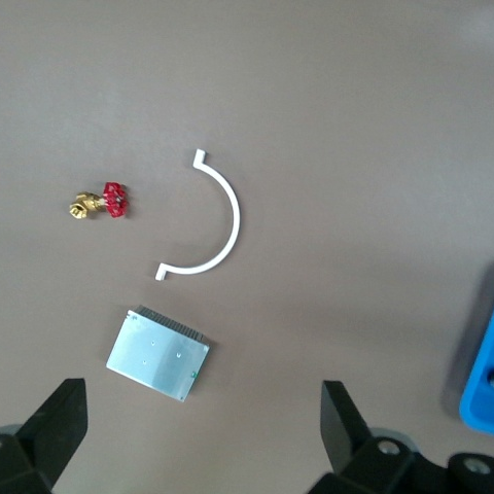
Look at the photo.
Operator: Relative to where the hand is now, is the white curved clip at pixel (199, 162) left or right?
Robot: left
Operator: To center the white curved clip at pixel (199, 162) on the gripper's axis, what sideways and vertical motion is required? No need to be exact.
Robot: 3 centimetres left, then 15 centimetres up
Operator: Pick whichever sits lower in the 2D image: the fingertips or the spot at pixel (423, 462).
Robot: the spot at pixel (423, 462)
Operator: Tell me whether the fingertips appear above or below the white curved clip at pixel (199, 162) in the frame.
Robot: below
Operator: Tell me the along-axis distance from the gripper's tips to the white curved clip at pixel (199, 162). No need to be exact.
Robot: 41 centimetres
